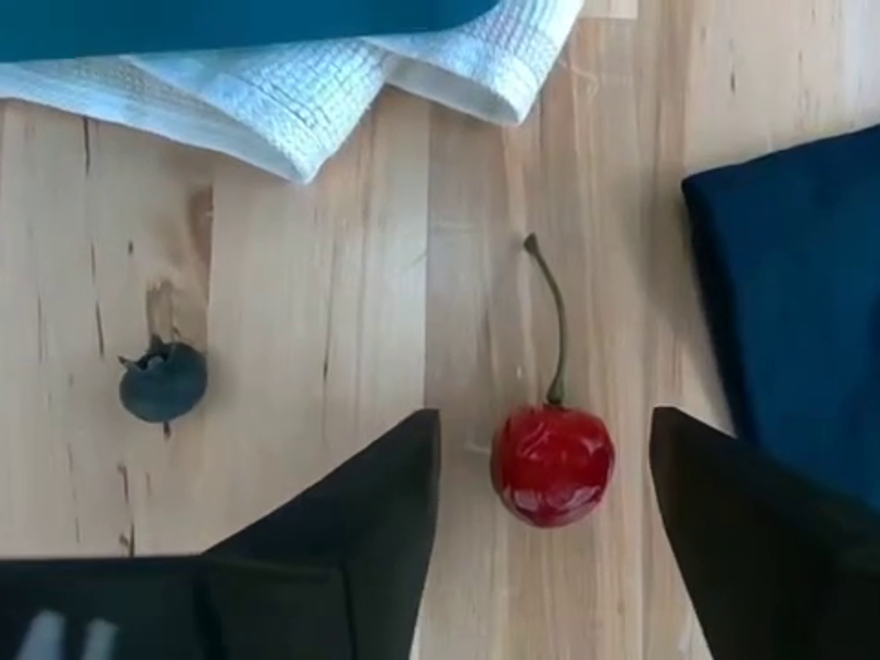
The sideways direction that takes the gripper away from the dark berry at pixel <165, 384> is right.
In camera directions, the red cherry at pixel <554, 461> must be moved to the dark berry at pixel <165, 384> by 0.071 metres to the left, 0.013 metres up and 0.005 metres forward.
